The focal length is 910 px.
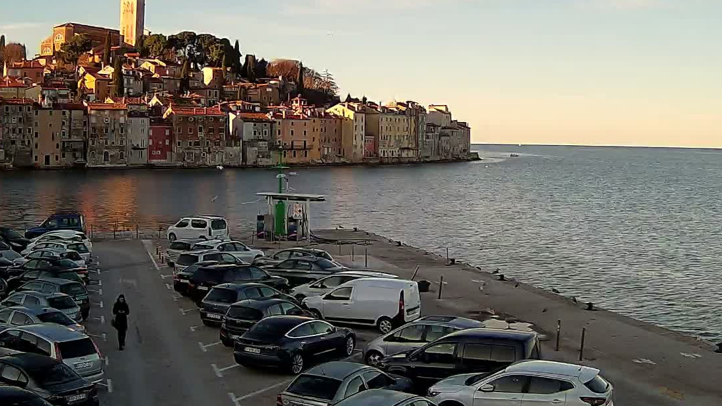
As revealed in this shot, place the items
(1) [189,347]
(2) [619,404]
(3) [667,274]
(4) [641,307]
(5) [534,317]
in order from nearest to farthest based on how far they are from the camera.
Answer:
(2) [619,404] → (1) [189,347] → (5) [534,317] → (4) [641,307] → (3) [667,274]

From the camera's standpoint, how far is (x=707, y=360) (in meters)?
20.9

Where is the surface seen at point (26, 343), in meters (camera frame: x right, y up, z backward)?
(-6.30, -2.66, -16.99)

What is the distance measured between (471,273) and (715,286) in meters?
14.7

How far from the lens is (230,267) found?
26.3 m

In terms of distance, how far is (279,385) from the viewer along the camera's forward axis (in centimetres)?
1746

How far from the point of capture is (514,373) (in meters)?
14.5

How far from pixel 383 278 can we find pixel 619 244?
1593 inches

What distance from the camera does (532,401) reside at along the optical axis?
46.6ft

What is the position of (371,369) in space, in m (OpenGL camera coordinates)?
(0.17, -2.76, -14.96)

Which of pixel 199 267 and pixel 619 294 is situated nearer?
pixel 199 267

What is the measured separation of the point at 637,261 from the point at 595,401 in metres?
40.6

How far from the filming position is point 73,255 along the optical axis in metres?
31.6

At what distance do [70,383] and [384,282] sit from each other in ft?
33.1

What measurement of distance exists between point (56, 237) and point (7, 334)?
19837mm

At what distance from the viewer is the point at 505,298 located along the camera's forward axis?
2922 centimetres

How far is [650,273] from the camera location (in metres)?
47.5

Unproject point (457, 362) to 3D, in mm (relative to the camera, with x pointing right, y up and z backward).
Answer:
(1765, -2932, -16583)

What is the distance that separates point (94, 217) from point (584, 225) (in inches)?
1632

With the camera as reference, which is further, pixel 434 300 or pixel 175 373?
pixel 434 300

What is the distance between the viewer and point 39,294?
22.3m

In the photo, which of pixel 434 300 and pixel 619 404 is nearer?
pixel 619 404

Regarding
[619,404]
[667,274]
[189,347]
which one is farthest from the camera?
[667,274]
